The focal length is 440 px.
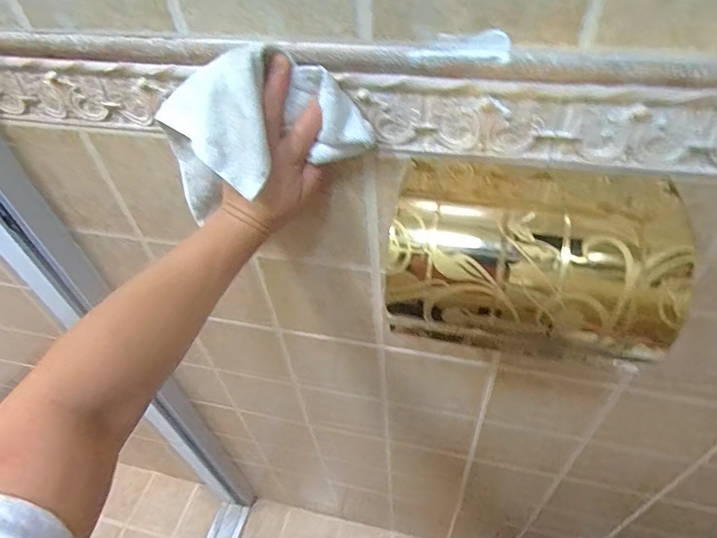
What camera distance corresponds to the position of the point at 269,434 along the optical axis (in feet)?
3.271

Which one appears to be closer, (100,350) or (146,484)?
(100,350)

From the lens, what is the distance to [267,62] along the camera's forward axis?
0.337 meters

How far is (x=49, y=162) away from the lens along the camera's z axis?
19.76 inches

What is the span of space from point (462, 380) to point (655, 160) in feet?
1.215

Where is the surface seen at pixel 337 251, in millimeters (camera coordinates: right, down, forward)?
(-22, -20, 485)

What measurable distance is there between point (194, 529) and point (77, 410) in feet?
3.665

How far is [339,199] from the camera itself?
432 mm

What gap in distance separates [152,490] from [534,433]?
3.619 feet

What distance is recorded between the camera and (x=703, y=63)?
0.907ft

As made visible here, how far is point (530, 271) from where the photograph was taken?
30.4 cm

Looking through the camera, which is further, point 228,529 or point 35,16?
point 228,529

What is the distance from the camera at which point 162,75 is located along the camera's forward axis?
1.267 feet

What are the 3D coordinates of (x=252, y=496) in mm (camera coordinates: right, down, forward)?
(-287, 616, 1222)

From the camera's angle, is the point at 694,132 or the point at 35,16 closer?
the point at 694,132

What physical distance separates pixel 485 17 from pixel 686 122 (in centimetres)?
16.4

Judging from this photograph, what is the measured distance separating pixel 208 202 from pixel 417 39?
26.5 centimetres

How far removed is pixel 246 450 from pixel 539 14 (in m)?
1.003

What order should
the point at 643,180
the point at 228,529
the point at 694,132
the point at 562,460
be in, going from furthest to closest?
1. the point at 228,529
2. the point at 562,460
3. the point at 643,180
4. the point at 694,132

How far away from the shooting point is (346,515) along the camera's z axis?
1240 millimetres

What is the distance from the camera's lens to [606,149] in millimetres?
337

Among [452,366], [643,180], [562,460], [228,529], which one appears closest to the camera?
[643,180]

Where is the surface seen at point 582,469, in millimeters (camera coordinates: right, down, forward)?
(351, 313, 685)
